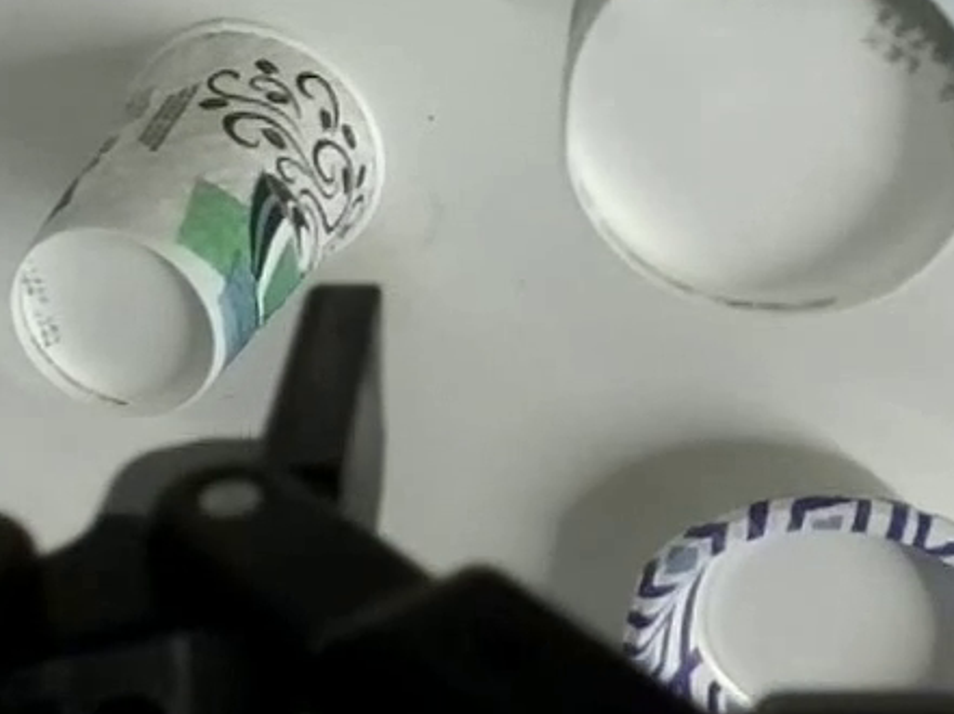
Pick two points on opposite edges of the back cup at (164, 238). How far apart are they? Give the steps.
Physical size ≈ 12.5 cm
Endpoints: (40, 369), (326, 70)
Size in the image = sqrt((326 - 40)^2 + (369 - 70)^2) = 414 px
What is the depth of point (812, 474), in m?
0.54
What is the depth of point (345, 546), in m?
0.11
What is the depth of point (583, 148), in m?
0.26
